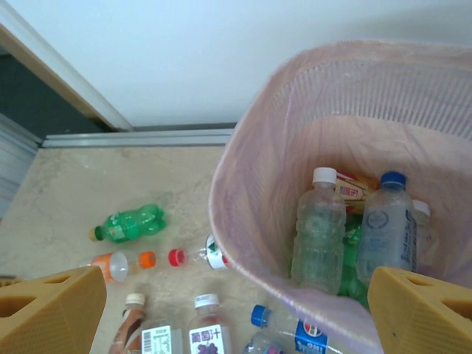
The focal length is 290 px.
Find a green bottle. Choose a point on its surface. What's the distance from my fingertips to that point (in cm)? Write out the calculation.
Where the fingertips would meet: pixel (236, 279), depth ≈ 9.4 cm
Green bottle: pixel (128, 225), depth ≈ 56.2 cm
Forward = object depth − fingertip depth = 56.2 − 9.4 = 46.8 cm
Right of the fingertips ≈ -20.5 cm
Down from the fingertips ≈ 6.3 cm
Straight-line distance = √(forward² + right² + down²) = √(46.8² + (-20.5)² + 6.3²) = 51.5 cm
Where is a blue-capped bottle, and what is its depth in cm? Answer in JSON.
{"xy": [389, 224], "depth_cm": 35.7}
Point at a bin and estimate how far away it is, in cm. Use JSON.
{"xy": [367, 108], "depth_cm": 33.7}
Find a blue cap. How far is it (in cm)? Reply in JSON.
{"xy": [392, 176], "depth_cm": 40.4}
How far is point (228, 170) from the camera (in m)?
0.260
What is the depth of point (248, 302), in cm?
48.5
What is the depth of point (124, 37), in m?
0.554
